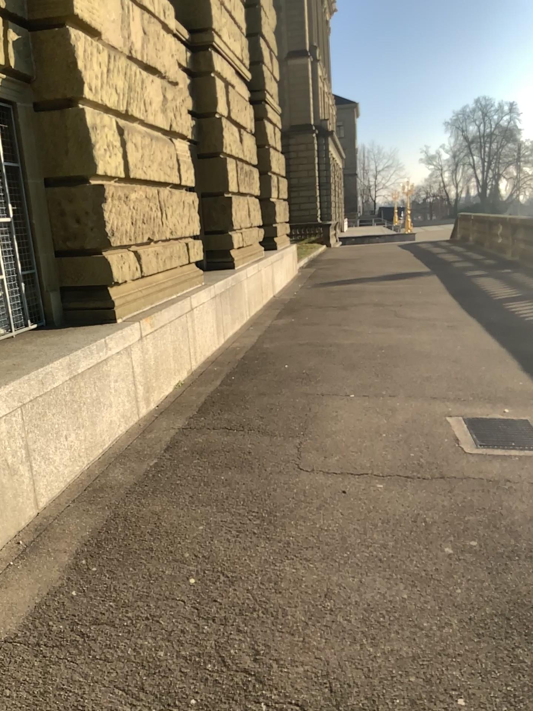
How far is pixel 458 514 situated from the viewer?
9.47ft

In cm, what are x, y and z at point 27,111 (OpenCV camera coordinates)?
(-164, -163, 404)

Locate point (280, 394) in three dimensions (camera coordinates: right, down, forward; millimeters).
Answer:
(121, 374, 4688)

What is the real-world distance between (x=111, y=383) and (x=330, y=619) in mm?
2179

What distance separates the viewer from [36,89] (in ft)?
13.1

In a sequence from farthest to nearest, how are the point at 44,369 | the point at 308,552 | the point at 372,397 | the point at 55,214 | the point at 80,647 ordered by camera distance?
the point at 372,397 > the point at 55,214 > the point at 44,369 > the point at 308,552 > the point at 80,647

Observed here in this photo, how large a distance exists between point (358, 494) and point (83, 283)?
2.58 metres

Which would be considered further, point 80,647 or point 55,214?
point 55,214

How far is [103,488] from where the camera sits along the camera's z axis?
3.24 m

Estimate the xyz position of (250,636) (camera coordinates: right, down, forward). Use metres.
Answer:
(-0.06, 1.03, 2.10)

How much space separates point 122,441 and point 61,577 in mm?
1440

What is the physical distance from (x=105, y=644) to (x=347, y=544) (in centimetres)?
111

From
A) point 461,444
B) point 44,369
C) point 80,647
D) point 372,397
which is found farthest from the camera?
point 372,397

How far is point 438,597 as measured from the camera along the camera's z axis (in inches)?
90.0

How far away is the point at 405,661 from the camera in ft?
6.44

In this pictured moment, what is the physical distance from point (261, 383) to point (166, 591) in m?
2.72

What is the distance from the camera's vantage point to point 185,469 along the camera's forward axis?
3461 mm

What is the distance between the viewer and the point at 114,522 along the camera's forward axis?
9.50 ft

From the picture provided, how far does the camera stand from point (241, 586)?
237 centimetres

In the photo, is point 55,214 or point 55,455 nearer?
point 55,455

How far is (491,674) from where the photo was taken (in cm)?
189

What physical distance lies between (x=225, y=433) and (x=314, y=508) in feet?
3.80
